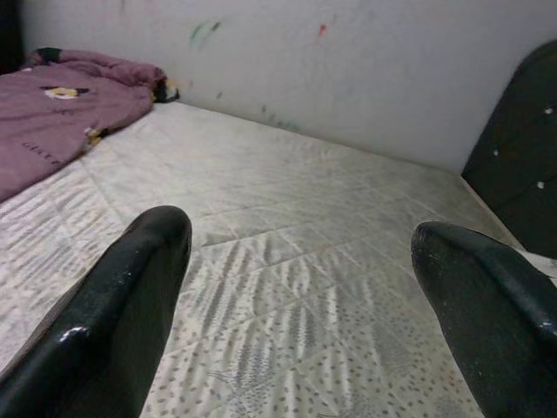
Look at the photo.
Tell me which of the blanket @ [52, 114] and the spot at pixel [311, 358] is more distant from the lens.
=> the blanket @ [52, 114]
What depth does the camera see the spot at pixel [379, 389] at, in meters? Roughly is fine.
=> about 0.50 meters
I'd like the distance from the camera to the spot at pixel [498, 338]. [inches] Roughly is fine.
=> about 3 inches
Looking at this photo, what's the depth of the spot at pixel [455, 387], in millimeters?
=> about 532 millimeters
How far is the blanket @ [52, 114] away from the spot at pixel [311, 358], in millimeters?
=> about 942 millimeters
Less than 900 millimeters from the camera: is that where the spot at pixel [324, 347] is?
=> yes
